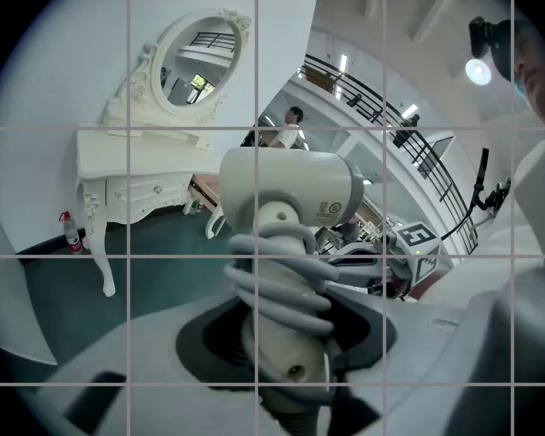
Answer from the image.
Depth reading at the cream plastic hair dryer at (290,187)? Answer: 11.2 cm.
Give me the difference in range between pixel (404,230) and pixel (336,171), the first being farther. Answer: 7.0 cm.
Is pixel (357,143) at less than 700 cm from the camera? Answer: Yes.
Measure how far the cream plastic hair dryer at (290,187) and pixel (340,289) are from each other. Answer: 8.6 cm.
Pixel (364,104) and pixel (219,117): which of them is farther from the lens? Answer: Pixel (364,104).
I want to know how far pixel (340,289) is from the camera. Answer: 8.1 cm.
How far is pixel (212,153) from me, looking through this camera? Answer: 105.4 cm.
